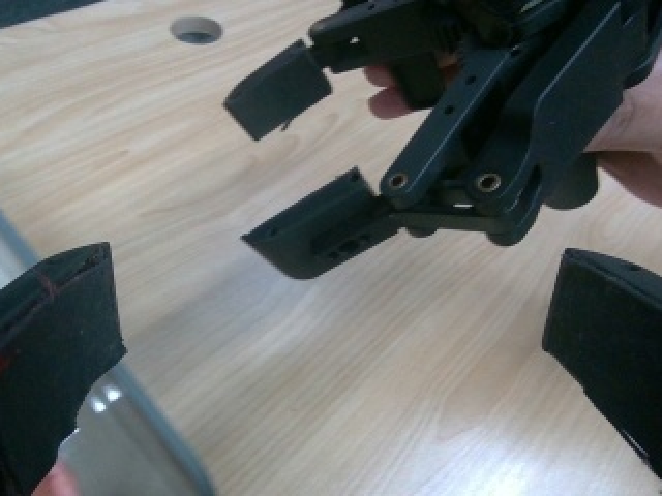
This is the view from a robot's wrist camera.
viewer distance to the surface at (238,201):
12.4 in
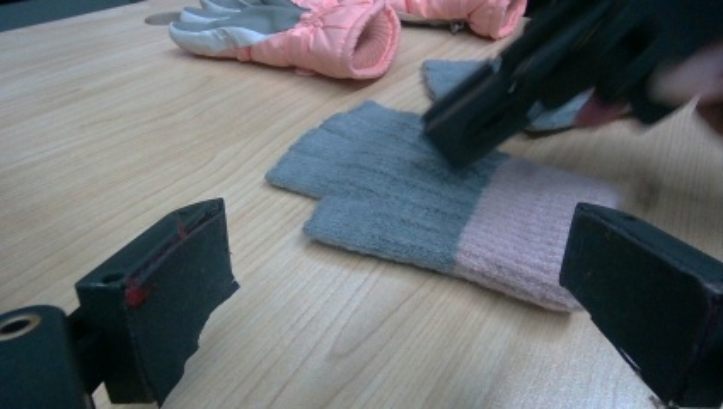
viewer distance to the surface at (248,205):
7.2 in
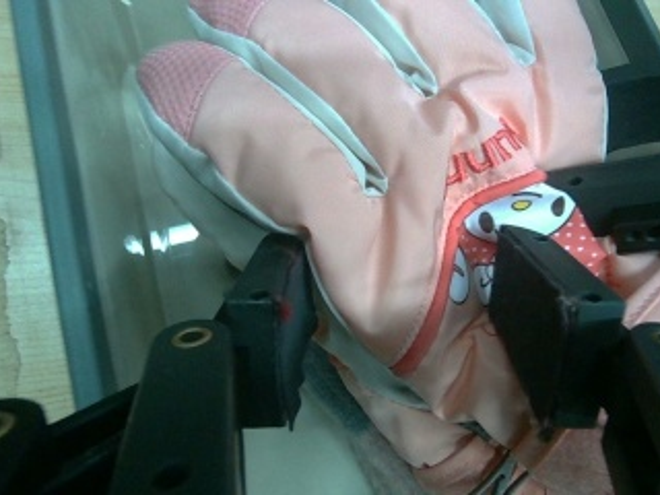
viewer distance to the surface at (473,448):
4.4 in
